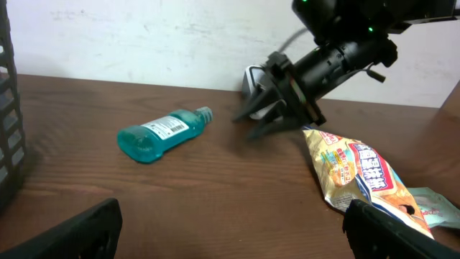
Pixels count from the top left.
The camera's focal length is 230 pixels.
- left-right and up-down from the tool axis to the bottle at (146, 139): 12.5 centimeters to the left / 9.0 centimeters down.
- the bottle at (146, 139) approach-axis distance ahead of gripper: 22.8 centimeters.
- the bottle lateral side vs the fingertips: Left.
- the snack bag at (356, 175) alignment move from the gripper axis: 18.3 centimeters to the right / 13.8 centimeters down.
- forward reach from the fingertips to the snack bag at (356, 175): 20.6 centimeters.
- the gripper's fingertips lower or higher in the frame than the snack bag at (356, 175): Lower.
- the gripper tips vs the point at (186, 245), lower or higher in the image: Higher.
